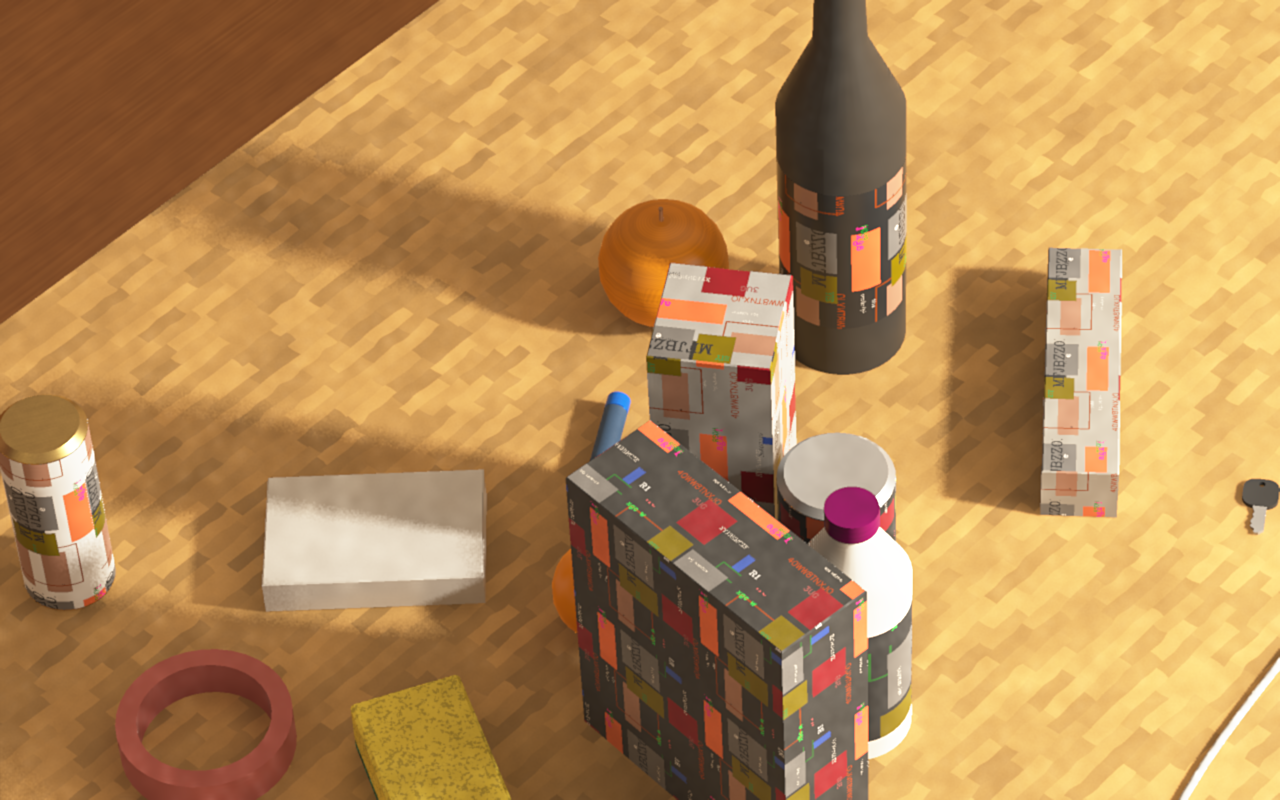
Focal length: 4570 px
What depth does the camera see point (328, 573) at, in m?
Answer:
2.62 m
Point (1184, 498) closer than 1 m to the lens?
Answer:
nope
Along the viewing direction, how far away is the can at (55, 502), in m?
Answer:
2.57 m
